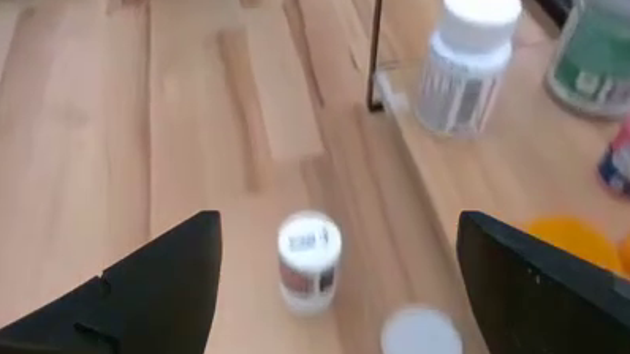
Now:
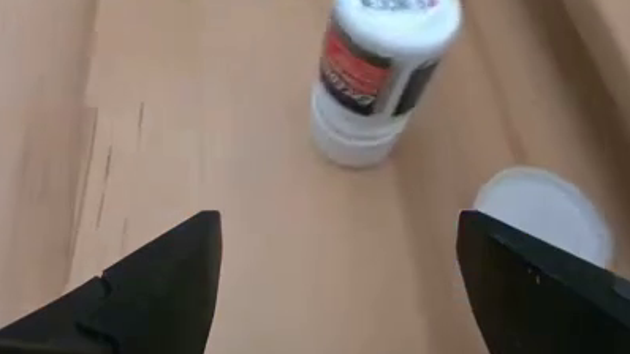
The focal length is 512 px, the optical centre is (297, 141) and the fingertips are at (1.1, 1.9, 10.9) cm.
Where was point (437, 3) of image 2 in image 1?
[328, 236]
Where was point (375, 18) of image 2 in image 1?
[298, 252]
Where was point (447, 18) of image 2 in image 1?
[334, 245]
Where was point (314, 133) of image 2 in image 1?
[282, 300]
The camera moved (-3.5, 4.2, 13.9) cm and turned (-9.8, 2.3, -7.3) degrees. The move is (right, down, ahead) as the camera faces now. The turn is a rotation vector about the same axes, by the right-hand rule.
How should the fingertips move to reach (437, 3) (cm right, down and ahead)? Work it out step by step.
Match in image 1: (328, 236)
Lens distortion: small
Without the rotation = (328, 236) rotated by (9.8, -2.3, 7.3) degrees = (300, 149)
Shift in y = 149 - 3 = 146 px
Pixels from centre = 149 - 141 = 8 px
Depth = (focal length * move down - pixels from centre * move ahead) / shift = (512 * 4.2 - 8 * 13.9) / 146 = (2150.4 - 111.2) / 146 = 2039.2 / 146 = 14.0 cm
Right of the camera = (x - centre x) * depth / focal length = (437 - 297) * 14.0 / 512 = 3.8 cm
Down from the camera = (y - centre y) * depth / focal length = (3 - 141) * 14.0 / 512 = -3.8 cm
Offset = (right, down, depth) - fingertips = (3.8, -3.8, 14.0) - (1.1, 1.9, 10.9) = (2.7, -5.7, 3.1) cm
Would closing now pinch that exact spot? no
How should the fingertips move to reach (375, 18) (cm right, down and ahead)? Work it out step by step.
Match in image 1: (298, 252)
Lens distortion: small
Without the rotation = (298, 252) rotated by (9.8, -2.3, 7.3) degrees = (269, 161)
Shift in y = 161 - 18 = 143 px
Pixels from centre = 161 - 141 = 20 px
Depth = (focal length * move down - pixels from centre * move ahead) / shift = (512 * 4.2 - 20 * 13.9) / 143 = (2150.4 - 278) / 143 = 1872.4 / 143 = 13.1 cm
Right of the camera = (x - centre x) * depth / focal length = (375 - 297) * 13.1 / 512 = 2.0 cm
Down from the camera = (y - centre y) * depth / focal length = (18 - 141) * 13.1 / 512 = -3.1 cm
Offset = (right, down, depth) - fingertips = (2.0, -3.1, 13.1) - (1.1, 1.9, 10.9) = (0.9, -5.0, 2.2) cm
Would closing now pinch that exact spot? no
